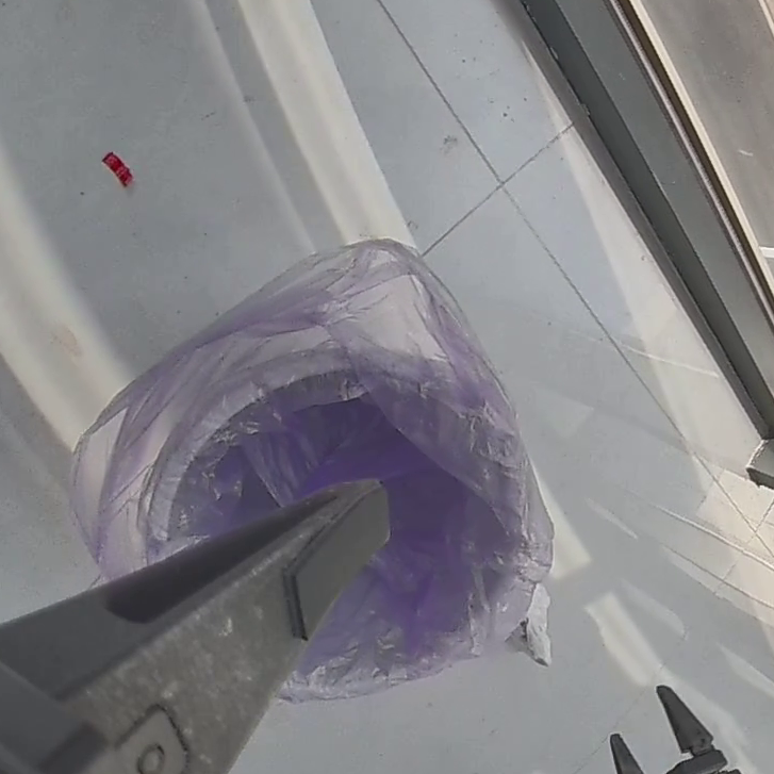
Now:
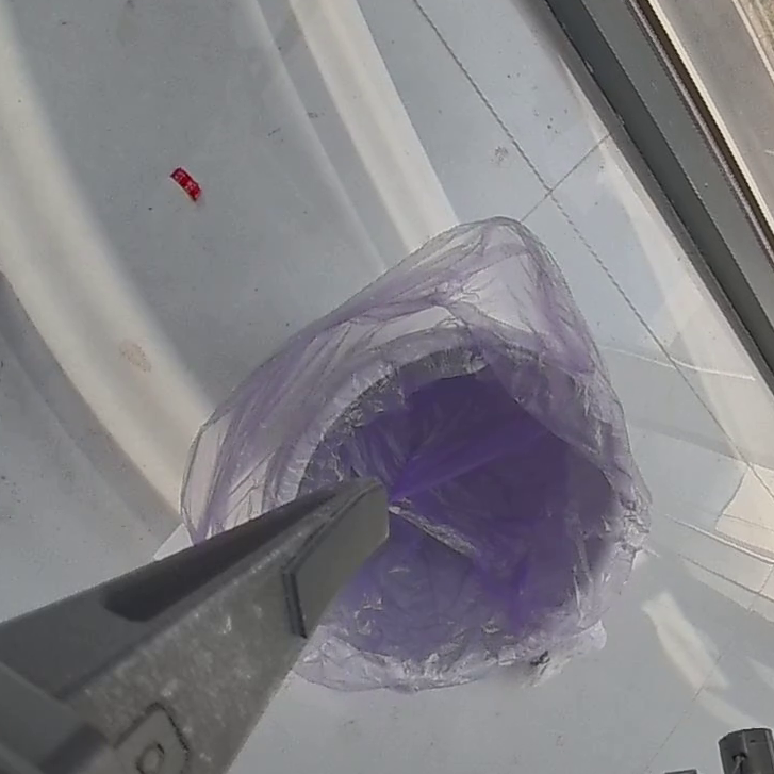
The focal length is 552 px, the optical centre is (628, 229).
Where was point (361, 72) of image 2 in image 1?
[302, 55]
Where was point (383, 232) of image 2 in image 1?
[319, 223]
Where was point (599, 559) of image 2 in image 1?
[496, 589]
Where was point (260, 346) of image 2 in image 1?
[189, 335]
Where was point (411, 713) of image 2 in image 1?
[340, 698]
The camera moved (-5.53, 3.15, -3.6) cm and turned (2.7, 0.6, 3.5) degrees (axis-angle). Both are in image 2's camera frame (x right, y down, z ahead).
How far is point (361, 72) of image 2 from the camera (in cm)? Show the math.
Match in image 1: (302, 55)
Lens distortion: too large to triangulate
Depth by eye ≈ 48.8 cm
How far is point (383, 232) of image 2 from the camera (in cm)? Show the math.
Match in image 1: (319, 223)
Lens distortion: too large to triangulate
Depth by eye ≈ 50.9 cm
